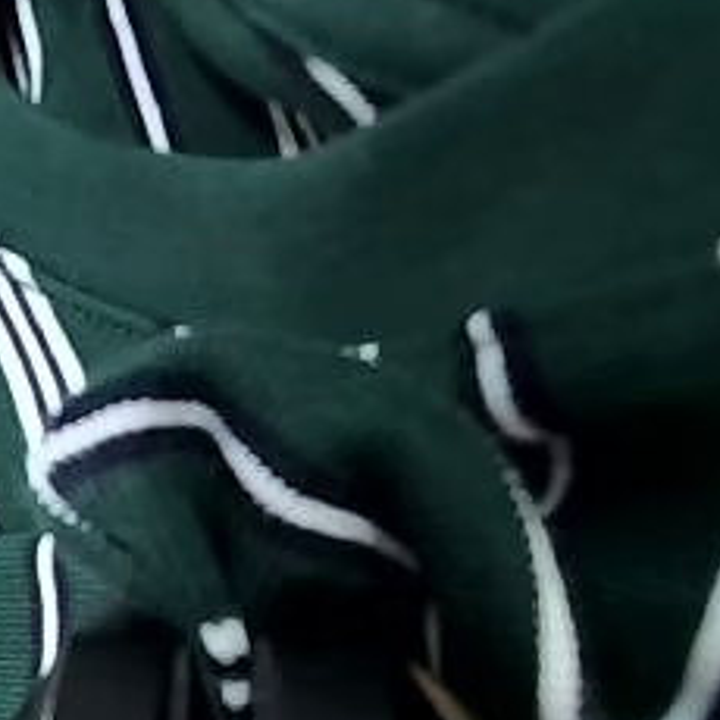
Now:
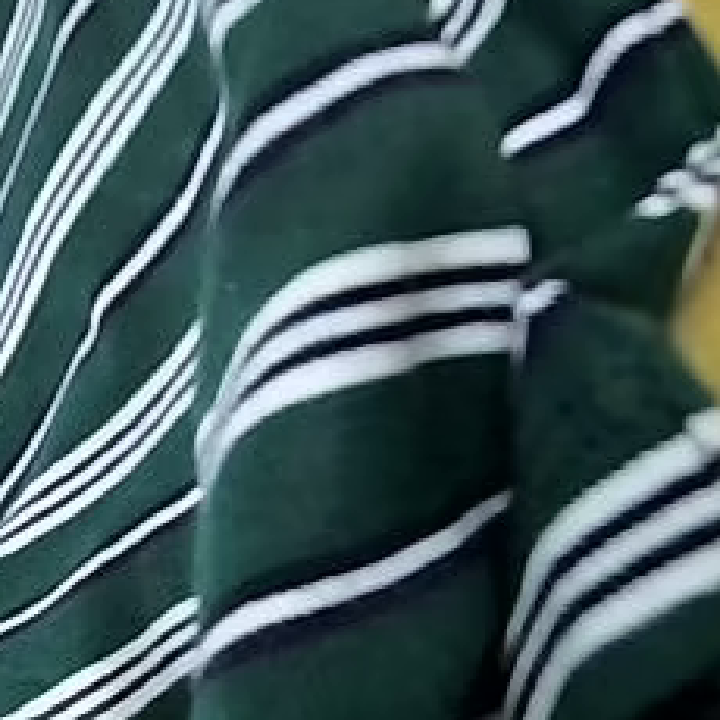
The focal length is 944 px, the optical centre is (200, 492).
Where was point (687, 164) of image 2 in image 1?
moved
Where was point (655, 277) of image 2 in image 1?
moved
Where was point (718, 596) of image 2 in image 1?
moved
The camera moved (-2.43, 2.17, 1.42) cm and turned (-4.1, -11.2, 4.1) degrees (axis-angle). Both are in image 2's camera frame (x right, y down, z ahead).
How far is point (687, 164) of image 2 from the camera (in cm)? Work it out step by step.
Same point in image 1: it moved, so can't triangulate
Depth by eye ≈ 8.6 cm
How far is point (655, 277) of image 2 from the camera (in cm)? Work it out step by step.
Same point in image 1: it moved, so can't triangulate
Depth by eye ≈ 8.4 cm
